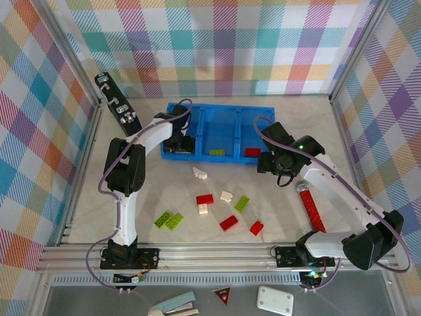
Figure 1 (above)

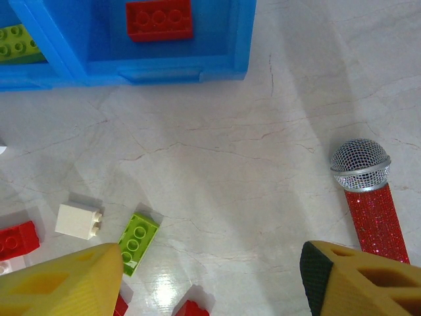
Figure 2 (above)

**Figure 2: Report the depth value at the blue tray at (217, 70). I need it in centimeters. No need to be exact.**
22cm

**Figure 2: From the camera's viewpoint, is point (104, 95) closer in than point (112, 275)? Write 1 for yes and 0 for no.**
0

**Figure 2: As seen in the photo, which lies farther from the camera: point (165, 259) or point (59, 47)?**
point (165, 259)

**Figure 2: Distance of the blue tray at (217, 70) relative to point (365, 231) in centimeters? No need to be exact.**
21cm

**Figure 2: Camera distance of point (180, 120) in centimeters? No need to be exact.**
28cm

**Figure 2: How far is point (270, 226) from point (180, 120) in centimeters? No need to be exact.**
15cm

